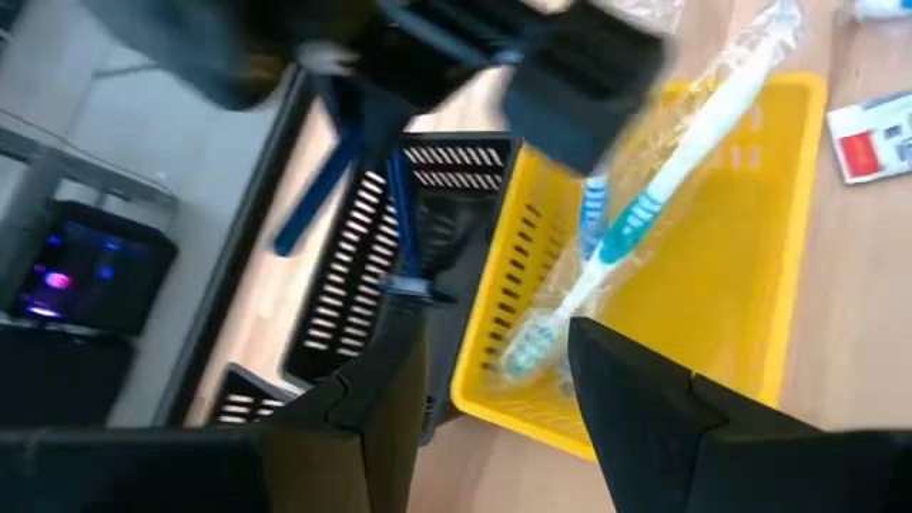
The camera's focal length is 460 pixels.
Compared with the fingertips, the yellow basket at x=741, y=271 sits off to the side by 4.5 inches to the right.
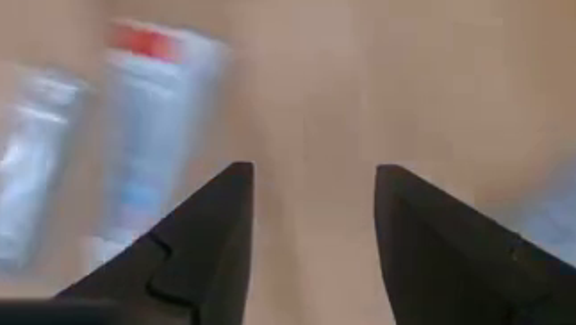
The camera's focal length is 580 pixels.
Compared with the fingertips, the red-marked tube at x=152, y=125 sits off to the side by 2.1 inches to the left.
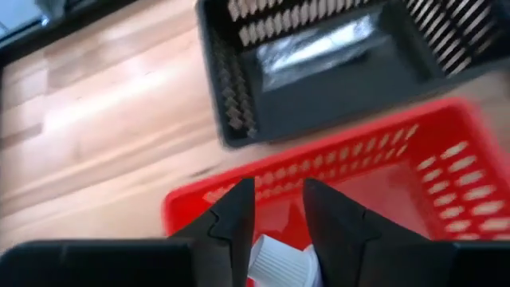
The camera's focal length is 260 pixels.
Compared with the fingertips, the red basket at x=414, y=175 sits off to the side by 3.5 inches to the right.
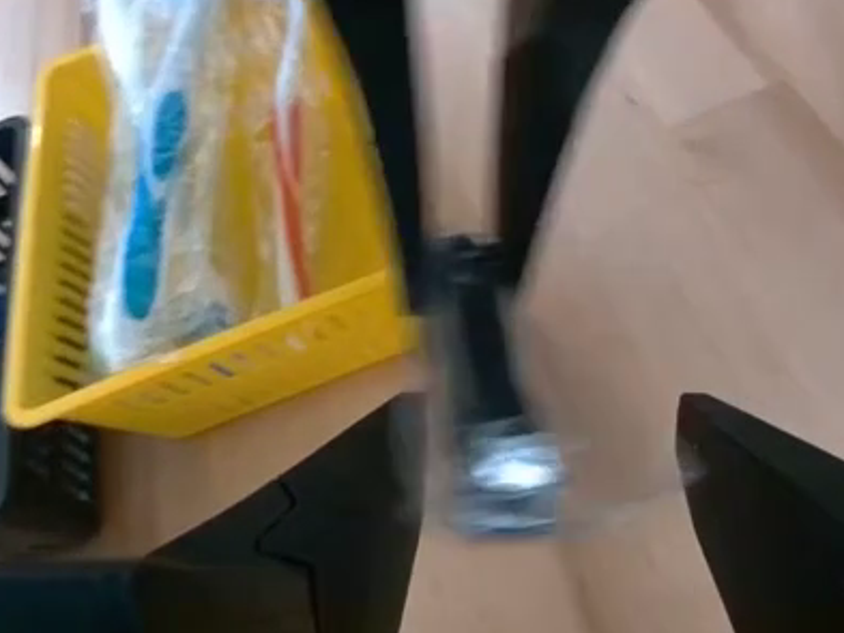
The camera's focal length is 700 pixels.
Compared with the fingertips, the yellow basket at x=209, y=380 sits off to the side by 3.5 inches to the left.
